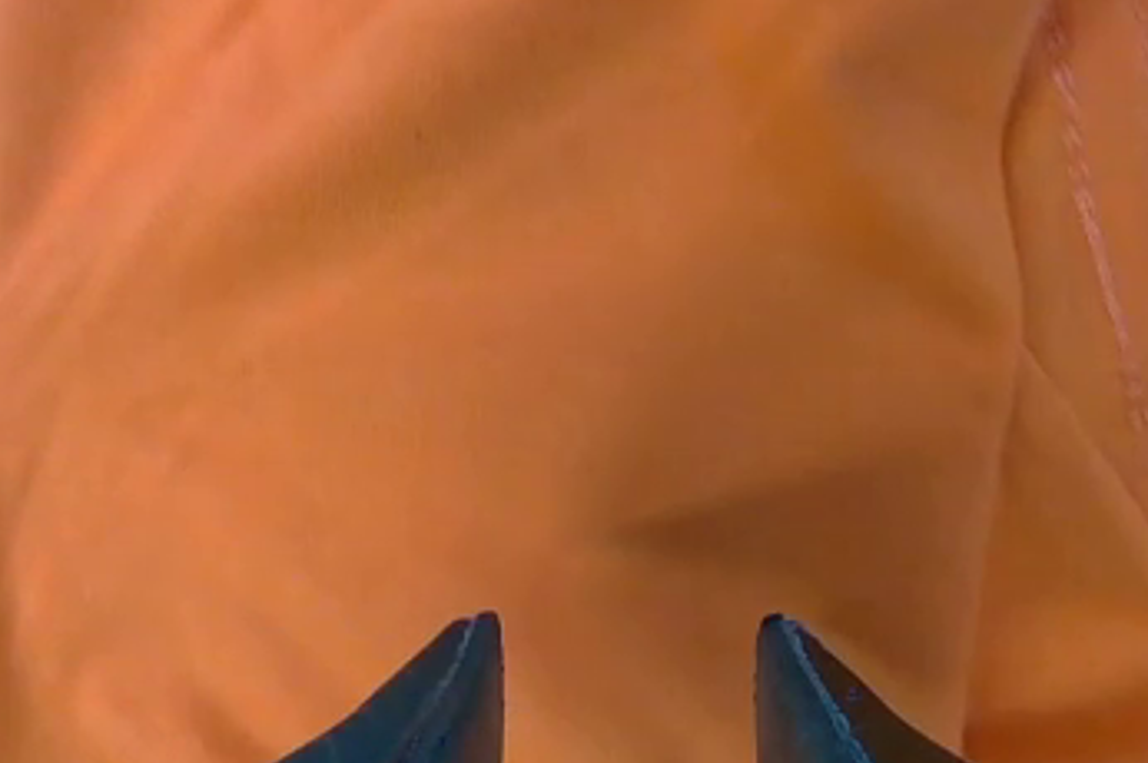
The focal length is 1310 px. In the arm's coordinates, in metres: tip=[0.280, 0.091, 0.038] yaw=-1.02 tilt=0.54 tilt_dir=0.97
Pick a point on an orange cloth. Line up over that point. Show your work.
Orange cloth: at (223, 184)
Where the gripper would land: (664, 575)
Gap right in the picture ≈ -0.053 m
Gap up in the picture ≈ 0.048 m
Picture right, in the arm's axes = (cos(yaw), sin(yaw)) = (cos(-1.02), sin(-1.02)) = (0.523, -0.852)
Picture up, in the arm's axes = (-sin(yaw), cos(yaw)) = (0.852, 0.523)
Move = gap right · picture right + gap up · picture up = -0.053 · (0.523, -0.852) + 0.048 · (0.852, 0.523) = (0.013, 0.070) m
Target = tip + move = (0.280, 0.091) + (0.013, 0.070) = (0.293, 0.161) m
Length of the move = √(0.013² + 0.070²) = 0.071 m
Lined up before moving (within 0.02 m)? 0.071 ≥ 0.02, so no
